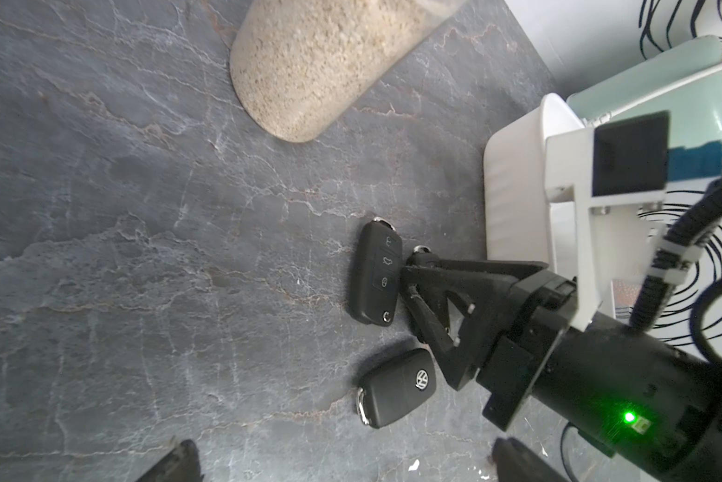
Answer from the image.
Figure out the distance from the fingertips to the car key at (397, 386). Answer in cm. -> 11.1
